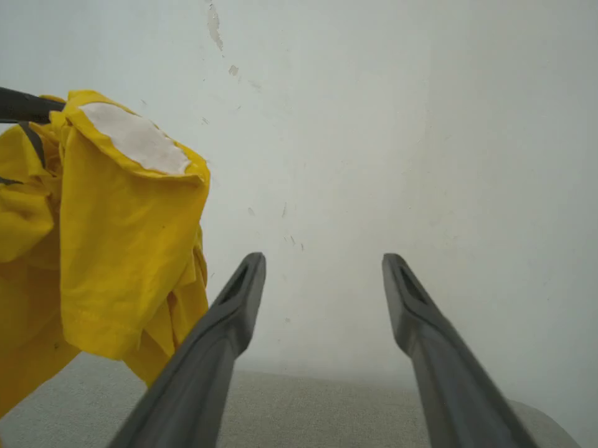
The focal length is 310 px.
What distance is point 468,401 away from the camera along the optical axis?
5.6cm

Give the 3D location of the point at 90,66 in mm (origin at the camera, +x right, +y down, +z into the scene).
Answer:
(-402, -303, 612)

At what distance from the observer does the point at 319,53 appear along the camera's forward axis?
1.674ft

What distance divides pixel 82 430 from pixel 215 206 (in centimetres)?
36.5

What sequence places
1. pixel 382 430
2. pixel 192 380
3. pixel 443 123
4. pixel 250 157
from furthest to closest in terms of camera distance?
1. pixel 250 157
2. pixel 443 123
3. pixel 382 430
4. pixel 192 380

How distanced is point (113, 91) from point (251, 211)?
35.2 cm

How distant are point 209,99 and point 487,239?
1.770 ft

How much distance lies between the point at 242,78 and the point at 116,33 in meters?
0.267

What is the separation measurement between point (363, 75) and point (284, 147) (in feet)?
0.580

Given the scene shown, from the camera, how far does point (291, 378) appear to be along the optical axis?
0.486 m

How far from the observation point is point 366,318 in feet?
1.828

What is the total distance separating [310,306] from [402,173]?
0.960 ft

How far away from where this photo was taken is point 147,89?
591 millimetres

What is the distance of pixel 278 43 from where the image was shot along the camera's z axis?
52.4 centimetres

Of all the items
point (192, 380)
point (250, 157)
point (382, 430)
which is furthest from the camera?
point (250, 157)

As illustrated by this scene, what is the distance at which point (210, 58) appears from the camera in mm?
556

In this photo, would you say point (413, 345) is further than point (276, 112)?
No

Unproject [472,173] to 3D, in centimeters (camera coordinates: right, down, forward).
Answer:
(27.9, -8.1, 47.6)

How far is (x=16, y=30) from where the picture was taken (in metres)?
0.640

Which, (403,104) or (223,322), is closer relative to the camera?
(223,322)

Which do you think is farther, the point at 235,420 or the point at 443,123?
the point at 443,123

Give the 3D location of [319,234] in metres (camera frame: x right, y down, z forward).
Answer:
(0.035, 0.020, 0.552)

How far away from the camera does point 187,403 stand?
63 mm
